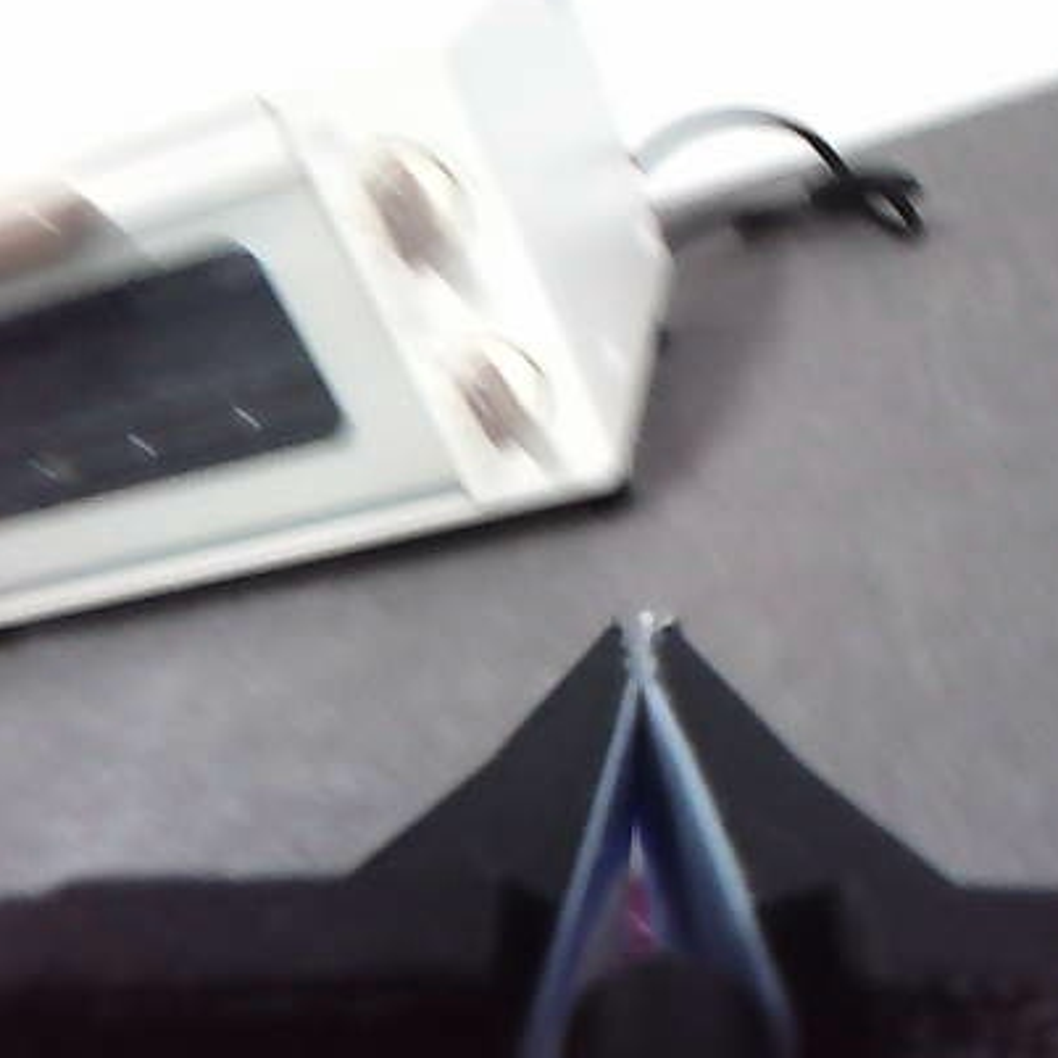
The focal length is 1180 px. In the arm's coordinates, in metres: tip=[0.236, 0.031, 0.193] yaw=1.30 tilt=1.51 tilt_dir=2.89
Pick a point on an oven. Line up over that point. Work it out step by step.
Oven: at (238, 359)
Spot straight below the gripper: below the image
Offset right in the image ~ -0.176 m
Offset up in the image ~ 0.312 m
Image right, in the arm's axes = (cos(yaw), sin(yaw)) = (cos(1.30), sin(1.30)) = (0.267, 0.964)
Image up, in the arm's axes = (-sin(yaw), cos(yaw)) = (-0.964, 0.267)
Move = offset right * image right + offset up * image up = -0.176 * (0.267, 0.964) + 0.312 * (-0.964, 0.267) = (-0.348, -0.086) m
New position = tip + move = (0.236, 0.031) + (-0.348, -0.086) = (-0.112, -0.055) m
Distance to move = sqrt((-0.348)**2 + (-0.086)**2) = 0.358 m
Lined up before the move (within 0.02 m)? 0.358 >= 0.02, so no
